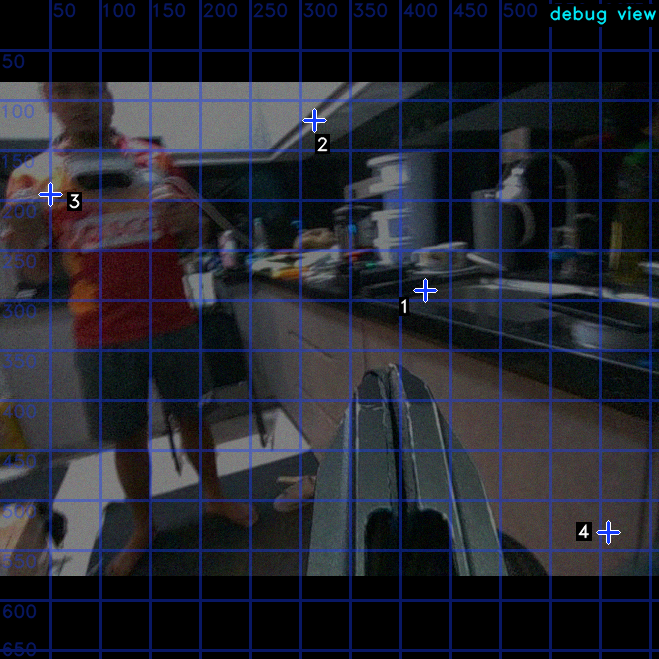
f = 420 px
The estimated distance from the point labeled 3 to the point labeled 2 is 75.9cm.
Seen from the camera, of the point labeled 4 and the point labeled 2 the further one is the point labeled 2.
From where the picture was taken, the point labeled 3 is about 98.3cm away.
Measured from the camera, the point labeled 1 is 110.0cm away.
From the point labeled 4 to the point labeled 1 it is 67.0cm.
